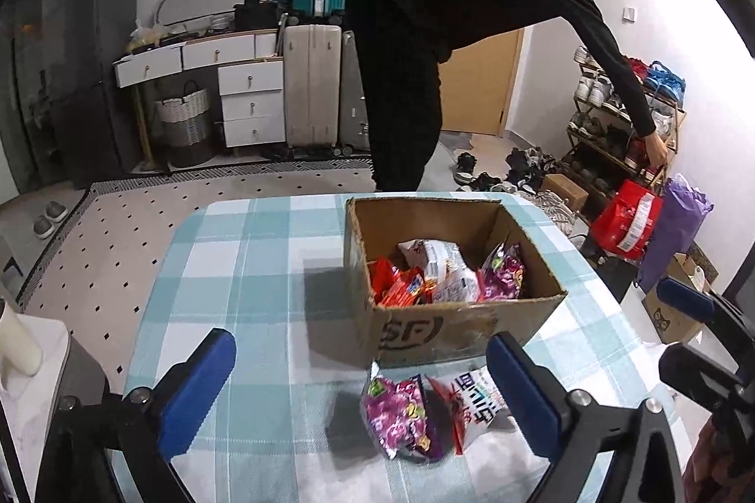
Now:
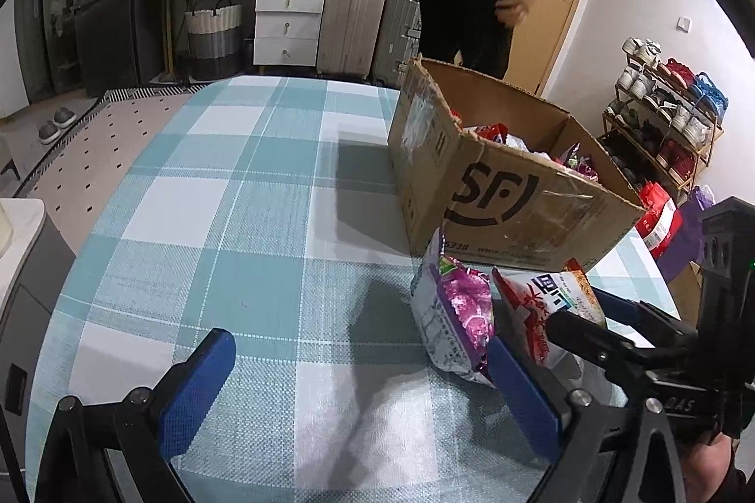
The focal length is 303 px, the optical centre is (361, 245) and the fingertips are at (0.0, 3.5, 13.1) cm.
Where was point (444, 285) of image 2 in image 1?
[372, 407]
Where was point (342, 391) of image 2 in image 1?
[326, 470]
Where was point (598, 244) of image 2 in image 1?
[532, 318]
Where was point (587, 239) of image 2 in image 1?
[521, 316]
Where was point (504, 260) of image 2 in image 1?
[439, 358]
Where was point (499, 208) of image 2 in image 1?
[419, 337]
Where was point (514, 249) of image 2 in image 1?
[444, 352]
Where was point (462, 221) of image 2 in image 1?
[394, 349]
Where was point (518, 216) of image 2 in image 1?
[437, 337]
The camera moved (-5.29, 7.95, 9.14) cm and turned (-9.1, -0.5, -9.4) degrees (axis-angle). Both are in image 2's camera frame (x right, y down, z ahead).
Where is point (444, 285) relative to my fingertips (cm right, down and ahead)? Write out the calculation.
Match in image 1: (372, 407)
Lens distortion: noticeable, but triangulation still works here
With the camera's turn undone = (372, 407) rotated by (9.1, 0.5, 9.4) degrees = (353, 350)
Disparity in x = 353 − 444 = -91 px
Pixels from centre = 353 − 361 = -8 px
Depth = (focal length × move right − pixels from centre × move ahead) / disparity = (303 × (-5.29) − (-8) × 9.14) / (-91) = (-1602.87 − (-73.12)) / (-91) = -1529.75 / (-91) = 16.8 cm
Right of the camera = (x − centre x) × depth / focal length = (444 − 361) × 16.8 / 303 = 4.6 cm
Down from the camera = (y − centre y) × depth / focal length = (285 − 245) × 16.8 / 303 = 2.2 cm
From the fingertips = (right, down, depth) − fingertips = (4.6, 2.2, 16.8) − (0.0, 3.5, 13.1) = (4.6, -1.3, 3.7) cm
Is that point where the fingertips would close? no
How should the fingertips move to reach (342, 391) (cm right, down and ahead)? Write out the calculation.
Match in image 1: (326, 470)
Lens distortion: too large to triangulate
Depth by eye ≈ 17.4 cm
Right of the camera ≈ -1.2 cm
Down from the camera ≈ 9.2 cm
From the fingertips = (right, down, depth) − fingertips = (-1.2, 9.2, 17.4) − (0.0, 3.5, 13.1) = (-1.2, 5.7, 4.3) cm
Is that point where the fingertips would close? no
